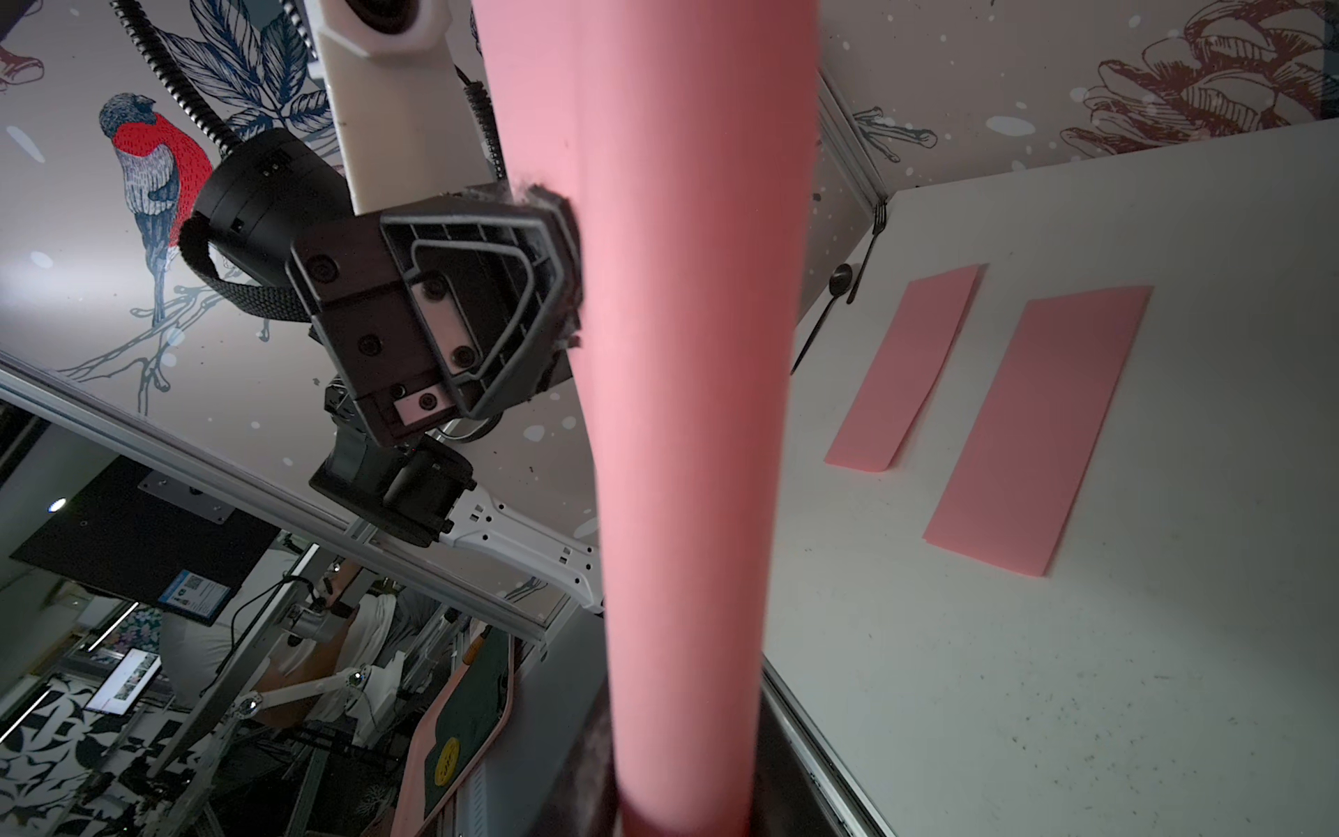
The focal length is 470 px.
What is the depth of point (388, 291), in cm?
14.7
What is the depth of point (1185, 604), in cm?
32.5
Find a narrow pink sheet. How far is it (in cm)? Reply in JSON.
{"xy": [1006, 501], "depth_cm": 44.3}
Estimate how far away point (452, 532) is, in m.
0.49
